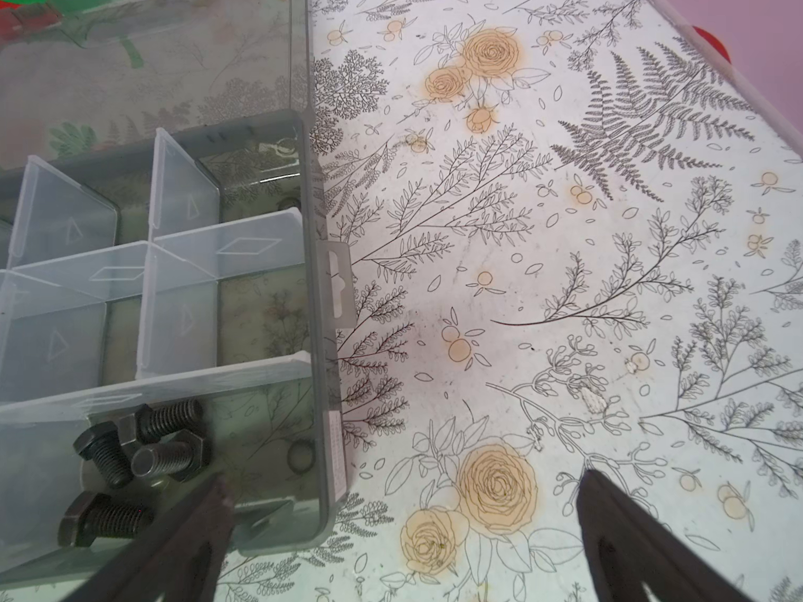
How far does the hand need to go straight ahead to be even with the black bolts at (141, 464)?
The along-axis distance from the fingertips to the black bolts at (141, 464) works out to 4.8 centimetres.
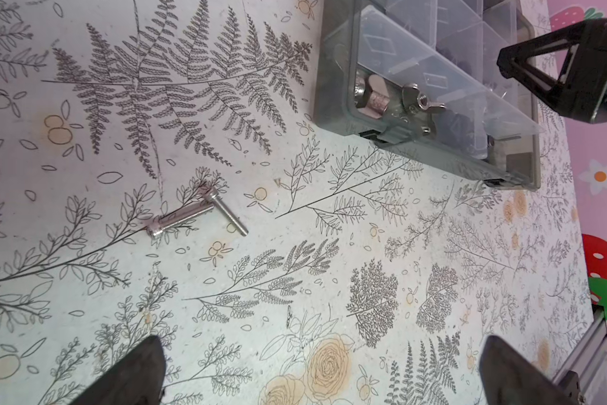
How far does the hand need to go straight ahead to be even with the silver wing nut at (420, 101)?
The along-axis distance from the fingertips to the silver wing nut at (420, 101) works out to 23.8 centimetres.
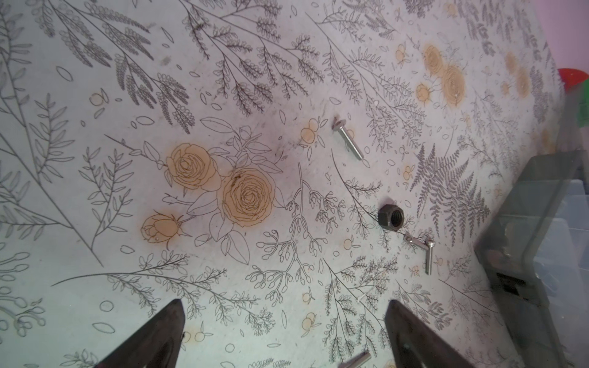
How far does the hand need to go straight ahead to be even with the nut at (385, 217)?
The along-axis distance from the fingertips to the nut at (385, 217) works out to 9.3 centimetres.
